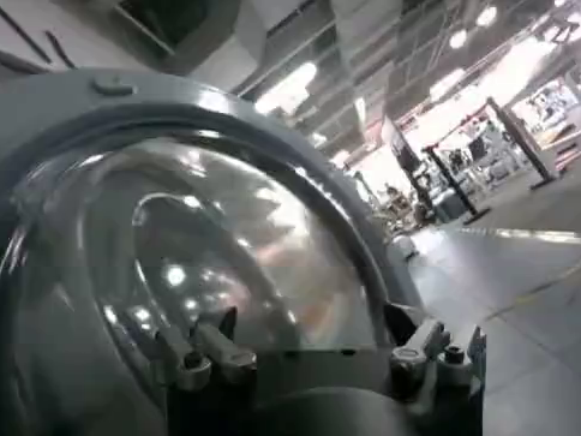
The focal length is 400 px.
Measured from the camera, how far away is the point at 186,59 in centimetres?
511.2

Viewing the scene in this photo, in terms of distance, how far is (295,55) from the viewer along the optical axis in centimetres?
675.4

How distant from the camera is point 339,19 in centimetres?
596.4

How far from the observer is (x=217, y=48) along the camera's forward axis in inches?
196.77

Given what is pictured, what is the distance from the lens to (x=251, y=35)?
545.4 cm

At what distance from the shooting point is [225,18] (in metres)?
4.952
